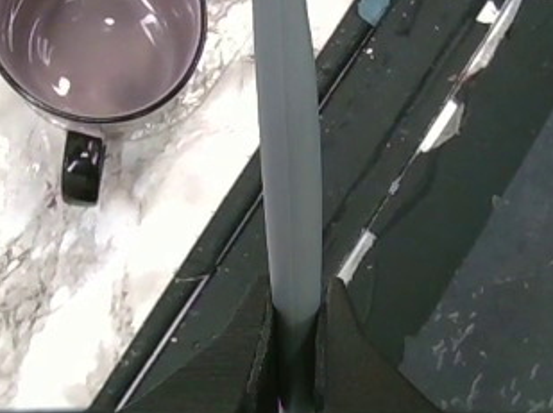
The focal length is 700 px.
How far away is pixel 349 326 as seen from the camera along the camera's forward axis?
0.112 m

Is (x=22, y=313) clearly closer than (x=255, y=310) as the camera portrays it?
No

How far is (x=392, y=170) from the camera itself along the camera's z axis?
1.353ft

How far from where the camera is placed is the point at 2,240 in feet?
1.217

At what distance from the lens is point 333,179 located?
1.334ft

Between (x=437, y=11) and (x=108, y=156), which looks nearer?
(x=108, y=156)

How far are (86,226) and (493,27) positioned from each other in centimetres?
26.7

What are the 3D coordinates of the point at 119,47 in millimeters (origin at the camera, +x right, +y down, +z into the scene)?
(-81, -82, 369)

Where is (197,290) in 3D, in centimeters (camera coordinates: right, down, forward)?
(-4.3, 4.7, 39.5)

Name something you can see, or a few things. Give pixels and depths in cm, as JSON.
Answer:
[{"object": "purple mug", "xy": [92, 16], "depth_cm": 36.4}, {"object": "toothbrush", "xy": [287, 88], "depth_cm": 9.8}, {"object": "black strip", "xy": [527, 88], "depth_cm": 42.8}]

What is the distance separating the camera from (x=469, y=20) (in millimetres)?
422

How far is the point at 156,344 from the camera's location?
15.32 inches

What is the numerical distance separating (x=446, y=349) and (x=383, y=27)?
0.648ft

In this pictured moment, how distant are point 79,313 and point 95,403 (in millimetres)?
49

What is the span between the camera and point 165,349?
39.0cm

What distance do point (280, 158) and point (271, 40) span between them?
18mm

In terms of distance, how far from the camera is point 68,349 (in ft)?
1.242
